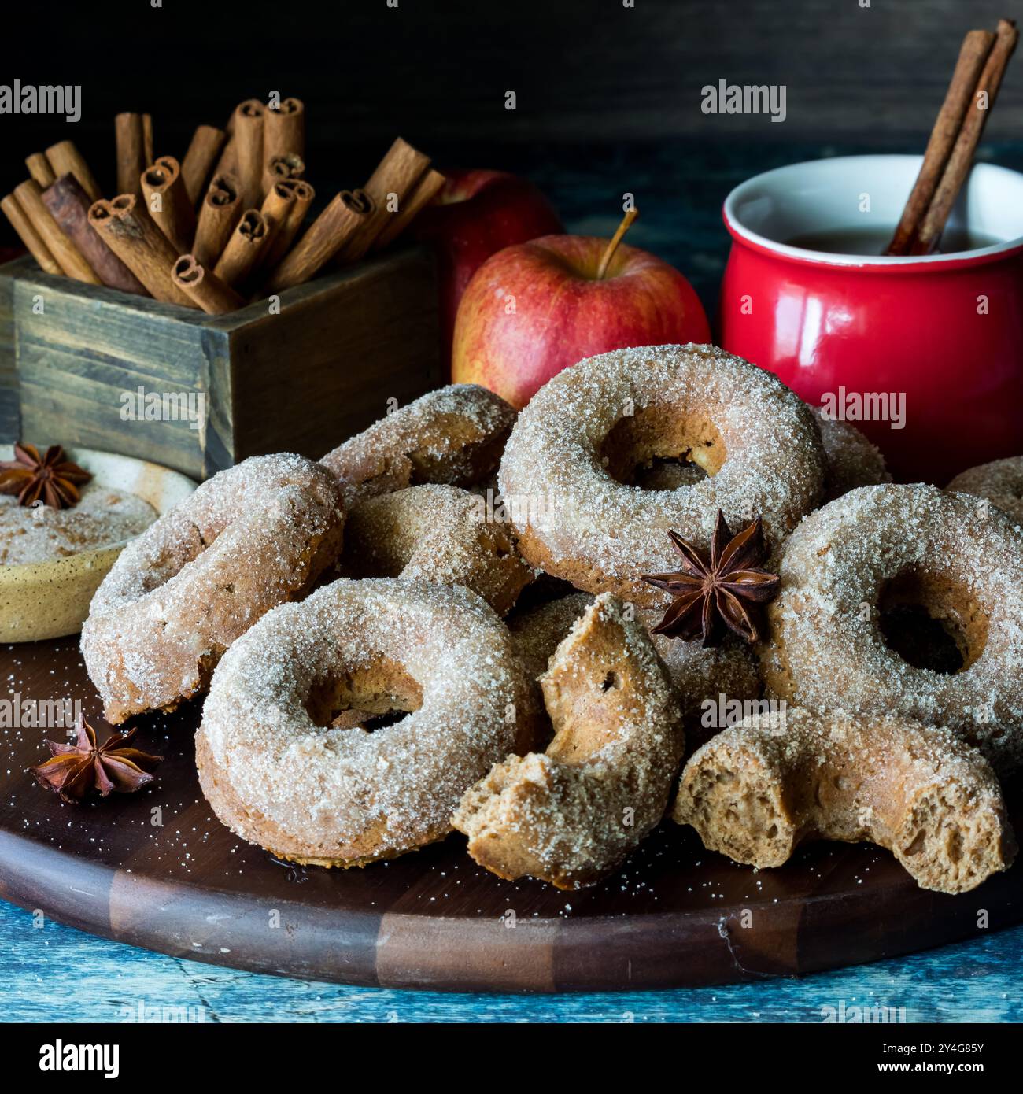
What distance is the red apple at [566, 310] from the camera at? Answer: 64.2 cm.
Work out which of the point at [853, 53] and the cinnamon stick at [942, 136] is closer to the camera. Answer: The cinnamon stick at [942, 136].
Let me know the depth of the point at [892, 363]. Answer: 60.3 cm.
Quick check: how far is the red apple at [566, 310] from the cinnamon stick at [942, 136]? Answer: 11.9 cm.
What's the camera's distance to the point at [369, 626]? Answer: 50.2 cm.
